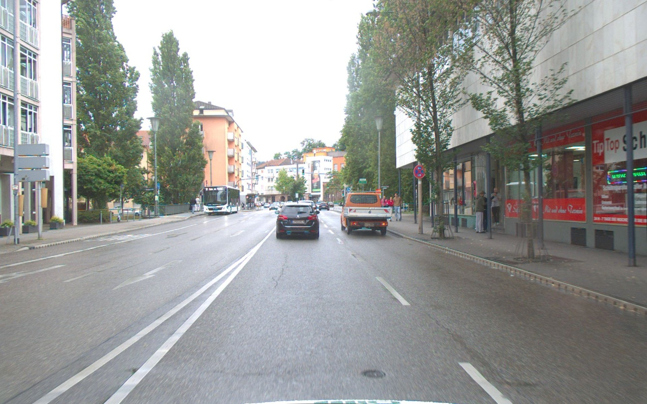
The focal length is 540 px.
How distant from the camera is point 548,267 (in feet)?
39.4

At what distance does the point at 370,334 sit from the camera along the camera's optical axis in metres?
6.53

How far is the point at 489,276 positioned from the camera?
1152 cm

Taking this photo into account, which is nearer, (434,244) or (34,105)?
(434,244)

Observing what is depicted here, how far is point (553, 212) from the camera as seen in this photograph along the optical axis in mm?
18685

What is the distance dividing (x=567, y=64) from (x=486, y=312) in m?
8.15

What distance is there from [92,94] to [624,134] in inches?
1977

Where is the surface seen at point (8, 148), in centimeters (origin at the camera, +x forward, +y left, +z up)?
(2686, 1583, 234)

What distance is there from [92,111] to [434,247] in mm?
45949

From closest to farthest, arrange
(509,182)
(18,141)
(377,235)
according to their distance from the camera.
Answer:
1. (509,182)
2. (377,235)
3. (18,141)

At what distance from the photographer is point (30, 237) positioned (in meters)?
27.6

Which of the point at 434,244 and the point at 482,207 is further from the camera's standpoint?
the point at 482,207

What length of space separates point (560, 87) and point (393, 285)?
7825 mm

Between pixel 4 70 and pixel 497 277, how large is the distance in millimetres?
25658

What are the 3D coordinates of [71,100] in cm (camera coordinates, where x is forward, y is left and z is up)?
(3672, 1734, 635)

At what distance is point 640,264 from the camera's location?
38.8 feet

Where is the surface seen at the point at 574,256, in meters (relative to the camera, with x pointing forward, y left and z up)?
(13.83, -6.26, -1.40)

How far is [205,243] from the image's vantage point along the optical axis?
21844mm

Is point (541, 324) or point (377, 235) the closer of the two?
point (541, 324)

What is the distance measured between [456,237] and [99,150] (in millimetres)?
41423

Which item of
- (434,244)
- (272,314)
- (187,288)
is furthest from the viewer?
(434,244)

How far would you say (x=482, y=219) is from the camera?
939 inches

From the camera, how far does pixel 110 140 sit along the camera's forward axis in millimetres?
55704
